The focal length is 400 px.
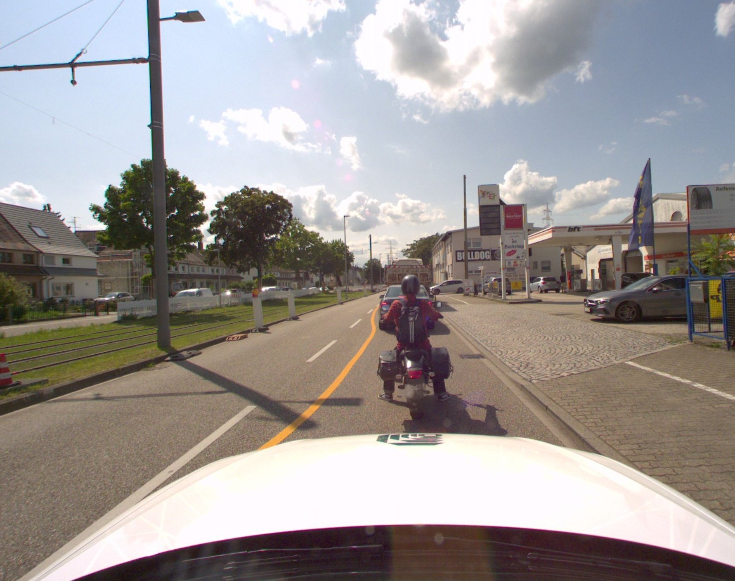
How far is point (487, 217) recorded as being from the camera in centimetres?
2511

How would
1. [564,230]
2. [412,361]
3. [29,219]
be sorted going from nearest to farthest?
[412,361], [564,230], [29,219]

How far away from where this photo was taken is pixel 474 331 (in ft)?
38.3

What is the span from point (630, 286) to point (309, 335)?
35.0ft

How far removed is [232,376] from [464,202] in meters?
32.2

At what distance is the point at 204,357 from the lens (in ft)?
32.3

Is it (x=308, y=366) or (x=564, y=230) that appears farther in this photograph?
(x=564, y=230)

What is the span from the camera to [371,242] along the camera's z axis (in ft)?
231

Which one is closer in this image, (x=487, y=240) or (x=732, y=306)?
(x=732, y=306)

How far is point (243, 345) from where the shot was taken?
37.5 feet

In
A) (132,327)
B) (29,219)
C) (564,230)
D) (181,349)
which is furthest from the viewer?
(29,219)

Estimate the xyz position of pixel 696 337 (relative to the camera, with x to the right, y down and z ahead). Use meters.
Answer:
(7.17, 1.02, 8.07)

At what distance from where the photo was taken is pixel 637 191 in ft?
49.4

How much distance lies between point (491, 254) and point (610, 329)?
39.7m

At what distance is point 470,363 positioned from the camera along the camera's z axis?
743 cm

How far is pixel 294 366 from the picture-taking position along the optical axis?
25.4 ft

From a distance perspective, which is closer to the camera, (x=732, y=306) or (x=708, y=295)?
(x=732, y=306)

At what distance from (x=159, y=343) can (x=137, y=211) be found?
15242mm

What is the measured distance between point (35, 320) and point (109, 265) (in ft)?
86.6

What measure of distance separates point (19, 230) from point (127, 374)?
42238mm

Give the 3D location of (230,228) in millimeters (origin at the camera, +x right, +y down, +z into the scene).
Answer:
(-13427, -6122, 41226)

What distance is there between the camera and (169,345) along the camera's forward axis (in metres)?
11.0

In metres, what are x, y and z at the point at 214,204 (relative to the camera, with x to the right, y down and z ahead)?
(-15.24, -8.64, 42.19)
